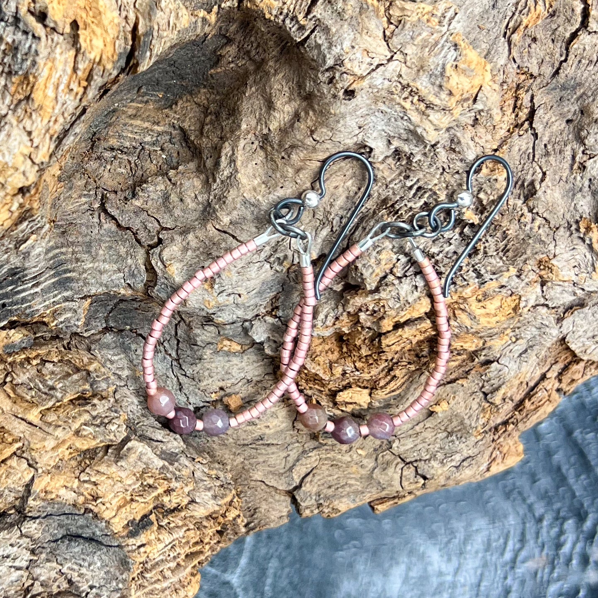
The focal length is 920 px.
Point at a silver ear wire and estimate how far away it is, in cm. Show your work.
Location: (489, 217)
Endpoints: (447, 296), (500, 157)
Span in pixels = √((500 - 447)² + (296 - 157)²) = 149 px
Actual span ≈ 2.0 cm
Distance = focal length × actual span / span in pixels = 920 × 2.0 / 149 = 12.3 cm
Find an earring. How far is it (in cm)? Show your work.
Location: (441, 311)
Endpoints: (331, 433), (486, 155)
Span in pixels = √((486 - 331)² + (433 - 155)²) = 318 px
Actual span ≈ 4.6 cm
Distance = focal length × actual span / span in pixels = 920 × 4.6 / 318 = 13.3 cm
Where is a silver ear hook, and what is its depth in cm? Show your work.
Location: (352, 213)
Endpoints: (319, 300), (354, 152)
Span in pixels = √((354 - 319)² + (300 - 152)²) = 152 px
Actual span ≈ 2.1 cm
Distance = focal length × actual span / span in pixels = 920 × 2.1 / 152 = 12.7 cm
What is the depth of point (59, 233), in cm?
12.5
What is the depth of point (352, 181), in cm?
12.4
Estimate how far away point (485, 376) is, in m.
0.143
